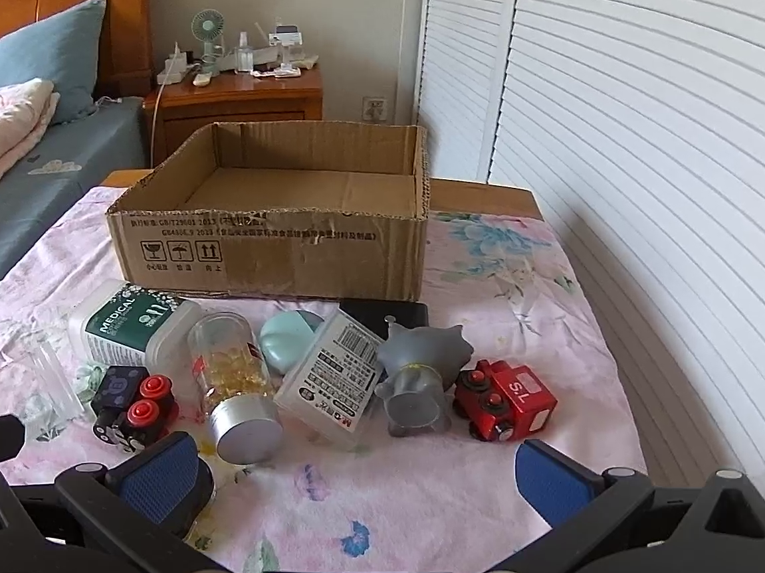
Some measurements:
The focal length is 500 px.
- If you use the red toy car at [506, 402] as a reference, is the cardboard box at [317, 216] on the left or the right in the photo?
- Left
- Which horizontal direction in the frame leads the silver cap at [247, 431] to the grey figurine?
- Right
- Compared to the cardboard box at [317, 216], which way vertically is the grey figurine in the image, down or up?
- Down
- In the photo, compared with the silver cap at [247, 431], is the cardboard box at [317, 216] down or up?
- Up
